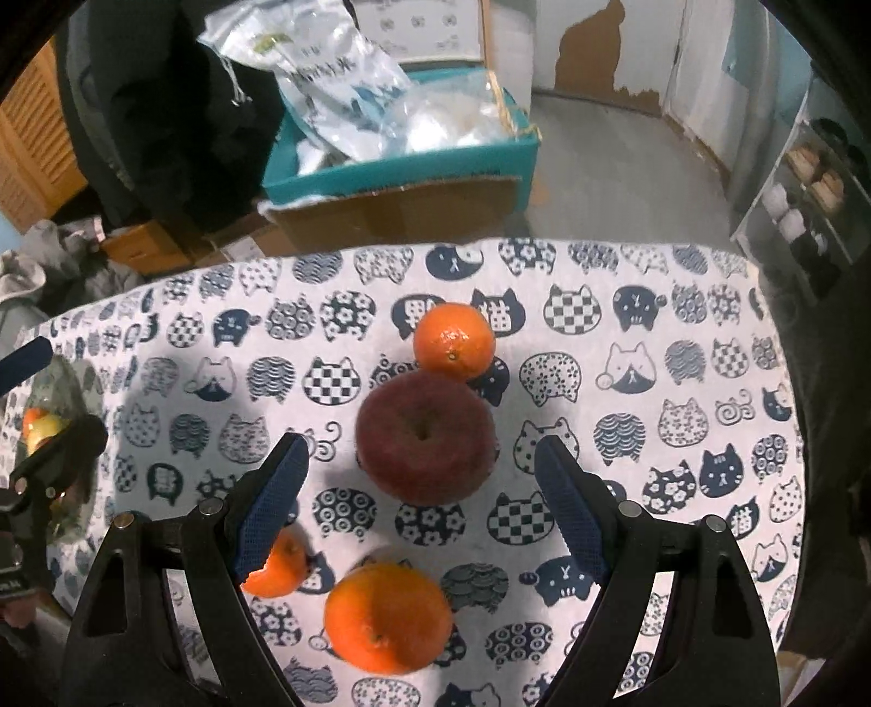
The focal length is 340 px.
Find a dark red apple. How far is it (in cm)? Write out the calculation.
Position in the image: (424, 430)
Endpoints: (356, 438), (495, 438)
Size in pixels = 495 - 356 = 139 px
True size ≈ 6.6 cm
Depth = focal length · true size / size in pixels = 340 · 6.6 / 139 = 16.1 cm
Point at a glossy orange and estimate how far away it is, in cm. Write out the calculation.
Position in the image: (455, 342)
Endpoints: (416, 328), (494, 350)
Size in pixels = √((494 - 416)² + (350 - 328)²) = 81 px
True size ≈ 4.5 cm
Depth = focal length · true size / size in pixels = 340 · 4.5 / 81 = 18.9 cm
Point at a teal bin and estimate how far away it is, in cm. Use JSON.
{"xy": [512, 158], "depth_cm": 34.7}
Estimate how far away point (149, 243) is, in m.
0.651
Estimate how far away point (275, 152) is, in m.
0.377
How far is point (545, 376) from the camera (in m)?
0.209
